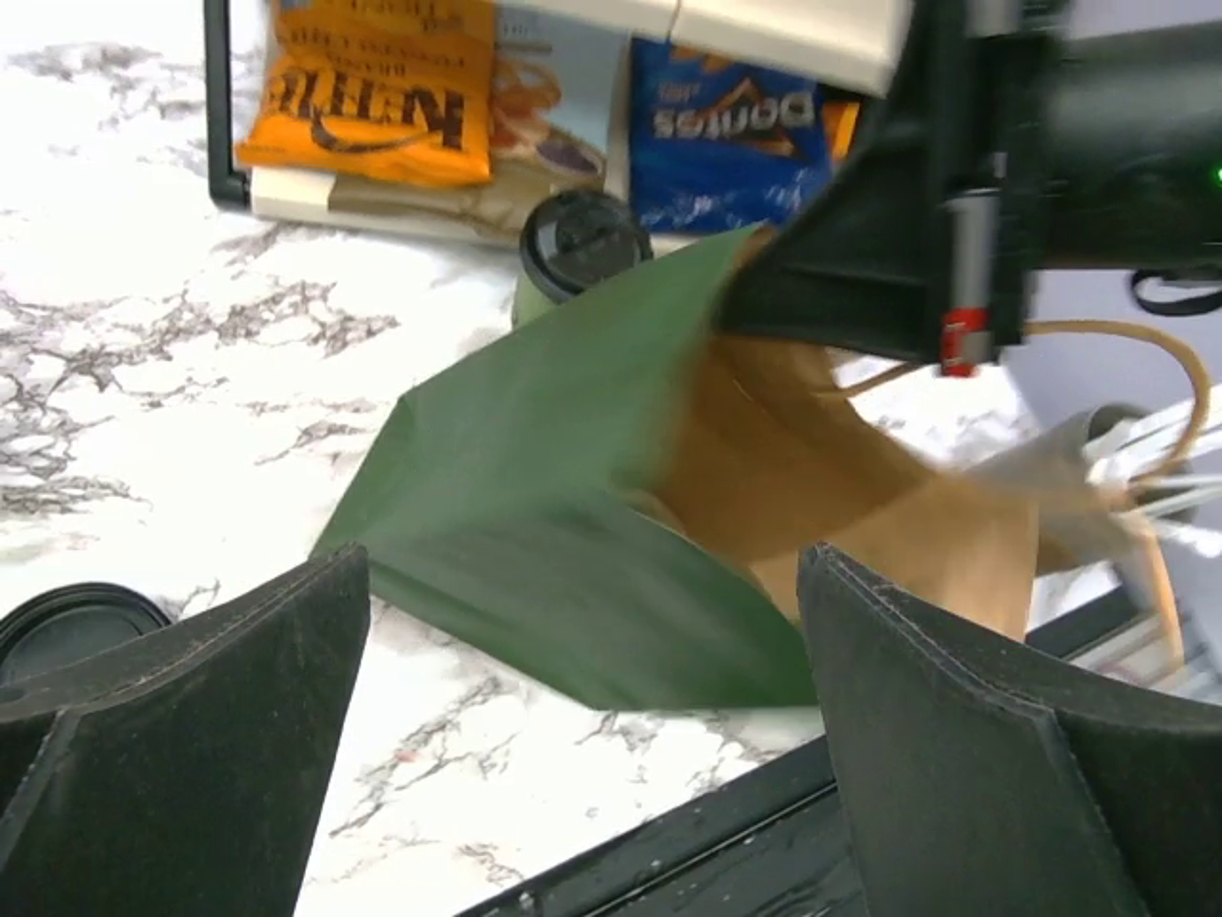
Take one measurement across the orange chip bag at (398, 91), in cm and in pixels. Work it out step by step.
Actual size: about 15.2 cm
Edge pixels: (266, 87), (487, 94)
Apparent size = sqrt((487 - 266)^2 + (94 - 87)^2) = 221 px
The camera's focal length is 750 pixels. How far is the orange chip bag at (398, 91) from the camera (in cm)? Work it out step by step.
Distance = focal length * actual size / apparent size = 750 * 15.2 / 221 = 51.6 cm
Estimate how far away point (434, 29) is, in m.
0.56
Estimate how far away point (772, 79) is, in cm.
63.6
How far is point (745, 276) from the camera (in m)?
0.25
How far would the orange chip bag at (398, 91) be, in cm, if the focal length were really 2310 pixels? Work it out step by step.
Distance = focal length * actual size / apparent size = 2310 * 15.2 / 221 = 158.9 cm
